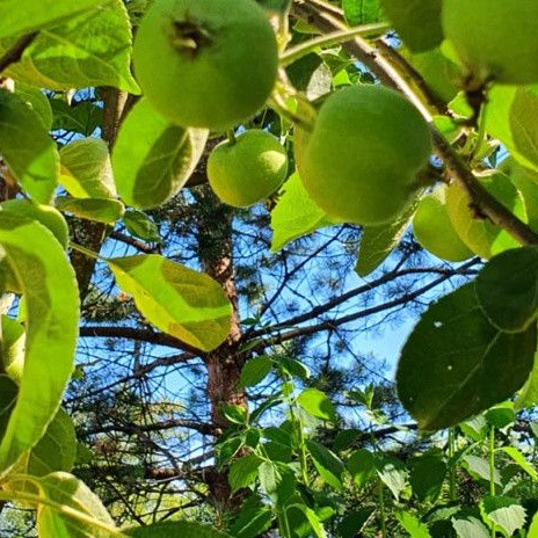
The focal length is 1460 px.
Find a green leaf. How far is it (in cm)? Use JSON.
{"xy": [42, 319], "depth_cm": 44.2}
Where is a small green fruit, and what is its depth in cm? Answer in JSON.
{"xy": [520, 12], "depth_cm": 37.5}
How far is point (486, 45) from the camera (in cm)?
38.1
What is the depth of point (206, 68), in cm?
39.2
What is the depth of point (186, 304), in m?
0.620
